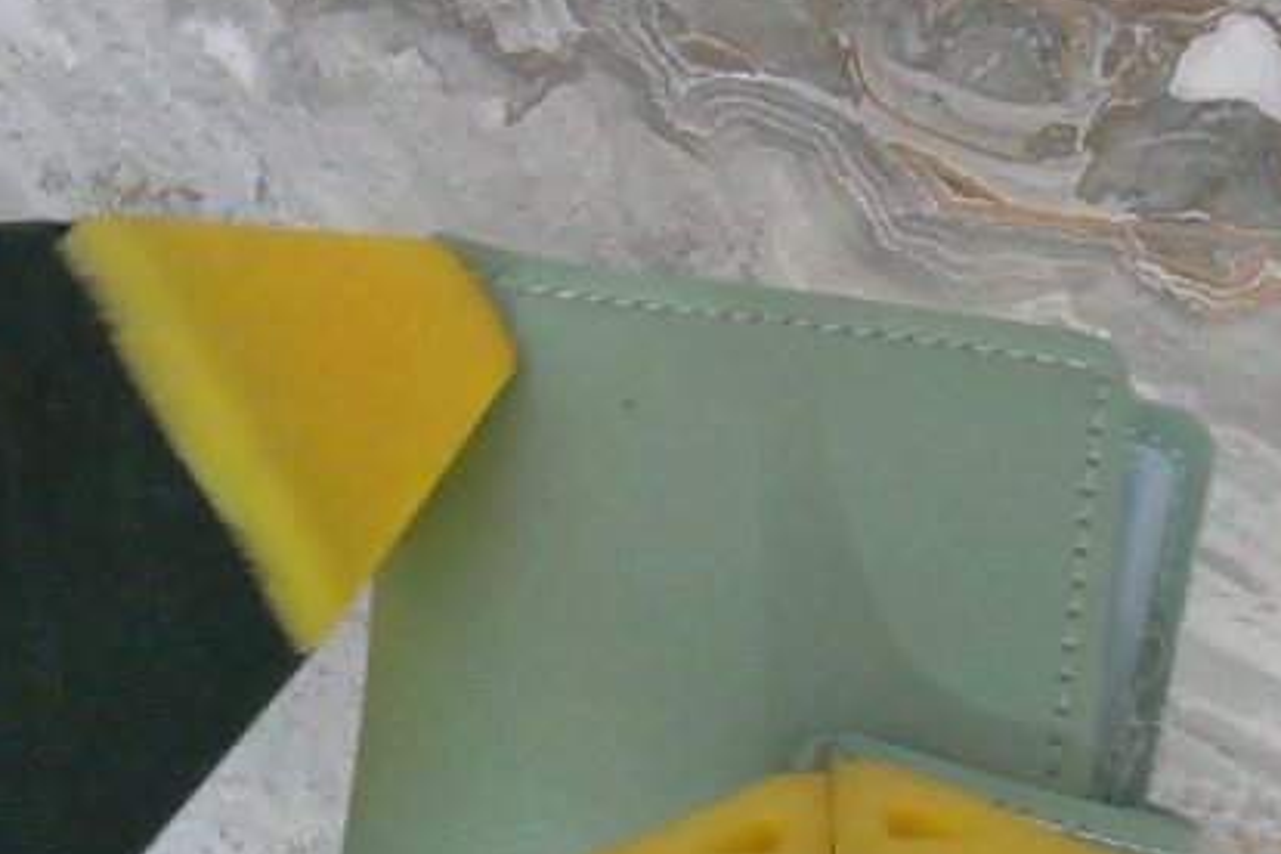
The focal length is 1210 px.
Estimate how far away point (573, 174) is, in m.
0.23
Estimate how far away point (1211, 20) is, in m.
0.21
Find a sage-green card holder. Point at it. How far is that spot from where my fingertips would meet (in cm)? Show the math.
Where the fingertips would meet: at (831, 833), depth ≈ 9.3 cm
Sage-green card holder: at (747, 527), depth ≈ 11.4 cm
Ahead = object depth − fingertip depth = 11.4 − 9.3 = 2.1 cm
Right of the fingertips ≈ -0.8 cm
Down from the fingertips ≈ -2.1 cm
Distance = √(ahead² + right² + down²) = √(2.1² + (-0.8)² + (-2.1)²) = 3.1 cm
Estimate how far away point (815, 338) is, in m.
0.12
